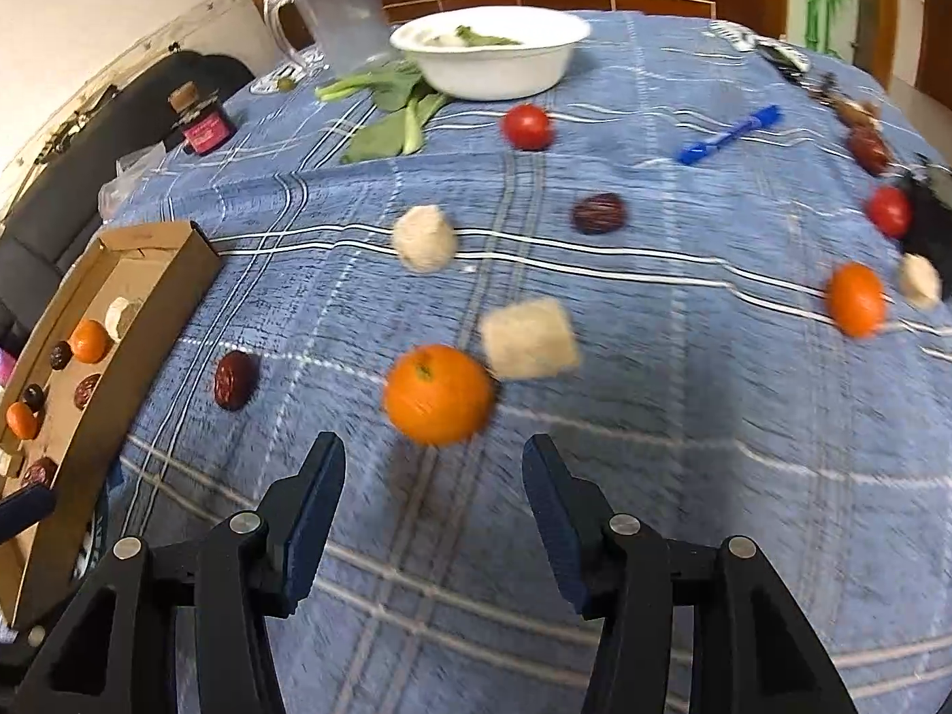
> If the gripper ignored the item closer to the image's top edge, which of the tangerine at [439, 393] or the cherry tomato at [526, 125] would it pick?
the tangerine
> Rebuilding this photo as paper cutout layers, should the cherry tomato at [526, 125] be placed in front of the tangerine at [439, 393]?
no
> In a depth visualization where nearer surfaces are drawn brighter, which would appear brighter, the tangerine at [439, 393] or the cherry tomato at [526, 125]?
the tangerine
